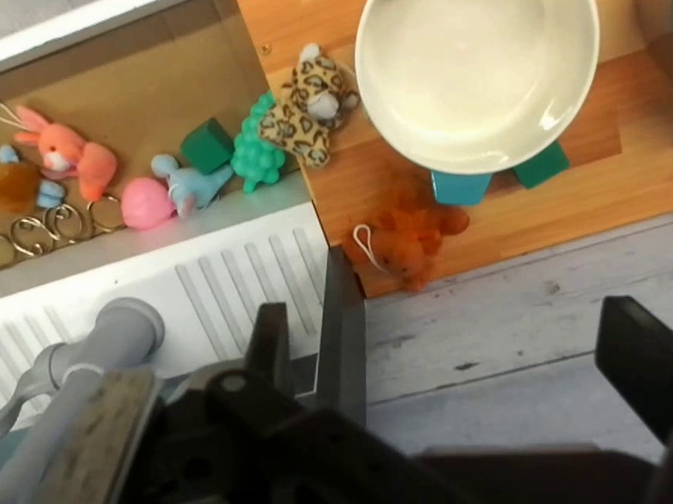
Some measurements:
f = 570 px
In camera coordinates, pixel 393,54 has a depth of 32.8 centimetres.
The z-distance from the camera to pixel 573,372 is 27.6 centimetres.
Pixel 64,195 and pixel 425,493 differ in depth, and the closer of them is pixel 425,493.
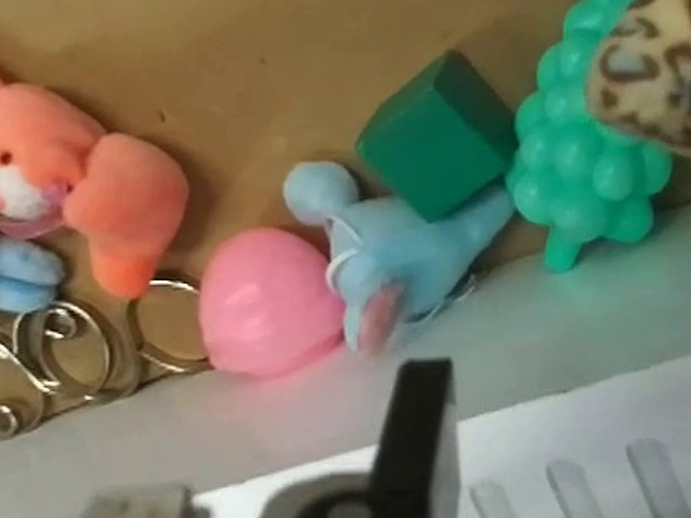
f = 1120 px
In camera coordinates, pixel 651,436 has a depth of 21.8 centimetres.
The z-distance from the camera to pixel 448,63 is 29.7 centimetres.
Pixel 506,45 and pixel 486,503 differ in depth, and the closer of them is pixel 486,503.
